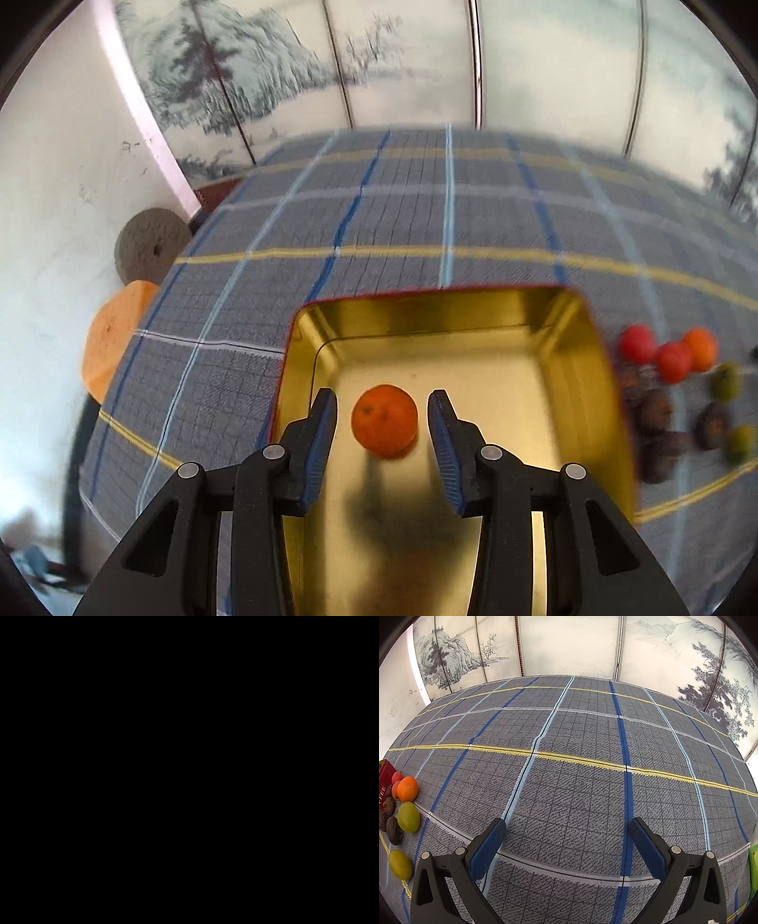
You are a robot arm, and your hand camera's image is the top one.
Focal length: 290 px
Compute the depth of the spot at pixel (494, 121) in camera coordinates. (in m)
Approx. 0.636 m.
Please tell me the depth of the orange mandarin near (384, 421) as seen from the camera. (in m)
Approx. 0.145 m.
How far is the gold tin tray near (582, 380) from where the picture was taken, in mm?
Approx. 143 mm.
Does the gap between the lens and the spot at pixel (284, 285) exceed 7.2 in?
Yes.
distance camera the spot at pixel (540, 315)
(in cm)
Approx. 17.4 cm.
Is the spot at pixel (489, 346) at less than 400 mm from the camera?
Yes.
